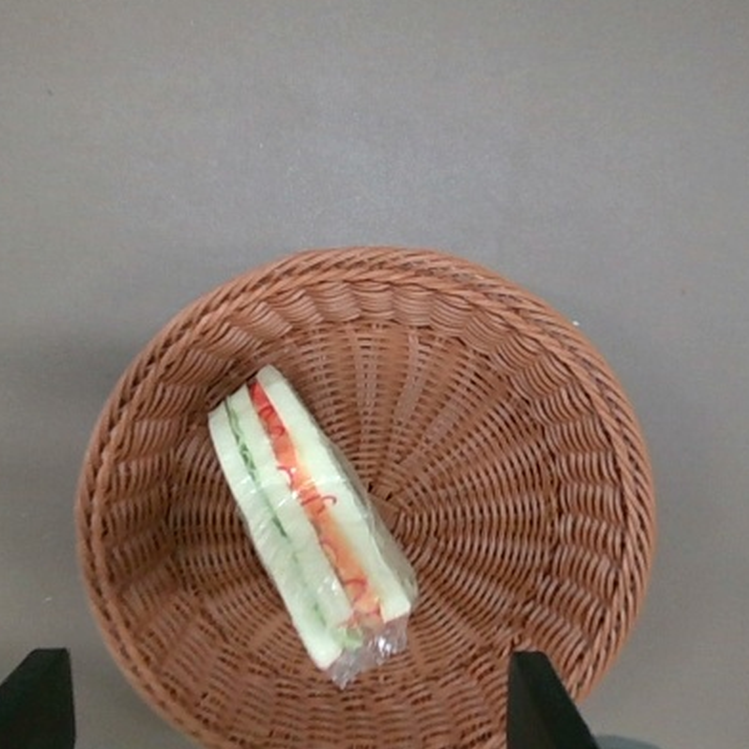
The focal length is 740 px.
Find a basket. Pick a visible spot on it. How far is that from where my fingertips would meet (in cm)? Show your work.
Where the fingertips would meet: at (296, 662), depth ≈ 16.3 cm
Basket: at (488, 432), depth ≈ 40.6 cm
Ahead = object depth - fingertip depth = 40.6 - 16.3 = 24.3 cm
Right of the fingertips ≈ 8.7 cm
Down from the fingertips ≈ -4.8 cm
Total distance = sqrt(ahead^2 + right^2 + down^2) = sqrt(24.3^2 + 8.7^2 + (-4.8)^2) = 26.3 cm
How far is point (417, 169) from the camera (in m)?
0.391
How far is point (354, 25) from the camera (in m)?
0.376
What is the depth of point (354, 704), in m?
0.434
